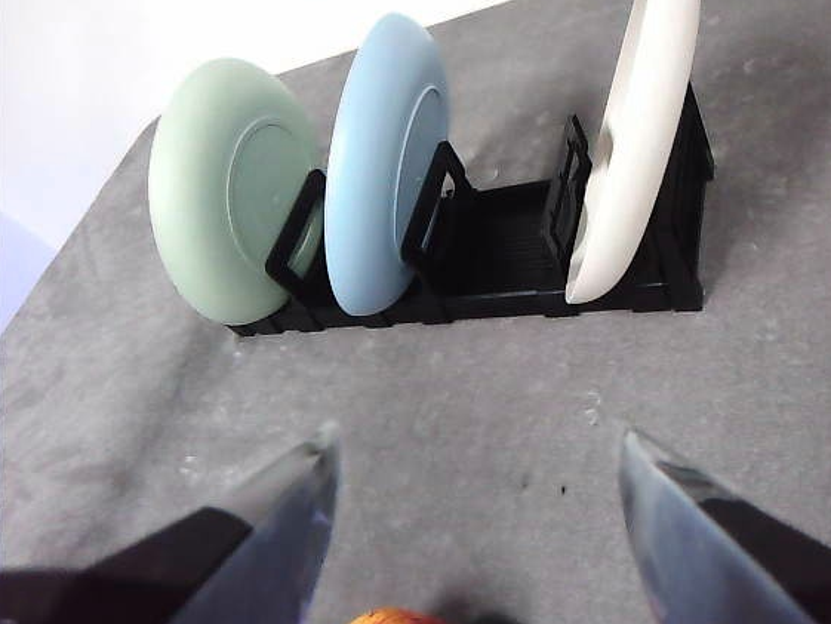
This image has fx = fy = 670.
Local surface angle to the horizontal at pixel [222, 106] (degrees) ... 89
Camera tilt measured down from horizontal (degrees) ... 42
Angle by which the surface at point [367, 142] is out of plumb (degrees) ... 3
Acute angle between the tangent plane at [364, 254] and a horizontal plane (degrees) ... 70
